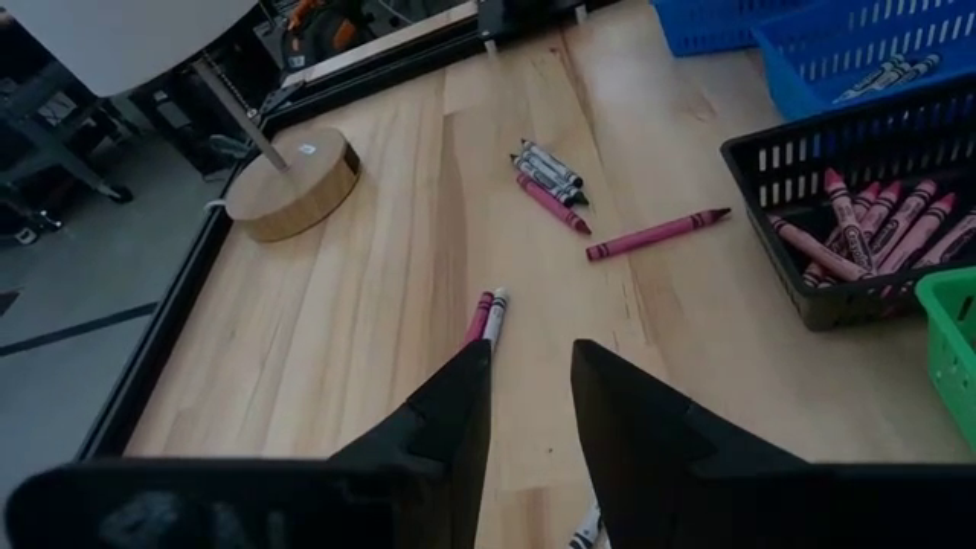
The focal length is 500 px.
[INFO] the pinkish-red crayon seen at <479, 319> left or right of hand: Left.
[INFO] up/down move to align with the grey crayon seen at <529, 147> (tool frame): 2 centimetres up.
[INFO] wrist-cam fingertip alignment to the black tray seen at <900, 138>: 21 centimetres to the right, 4 centimetres up.
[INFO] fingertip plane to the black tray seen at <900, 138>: 17 centimetres.
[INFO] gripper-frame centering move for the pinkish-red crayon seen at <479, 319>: 2 centimetres to the left, 8 centimetres down.
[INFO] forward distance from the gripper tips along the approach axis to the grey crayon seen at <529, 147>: 33 centimetres.
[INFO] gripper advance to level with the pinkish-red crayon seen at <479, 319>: 19 centimetres.
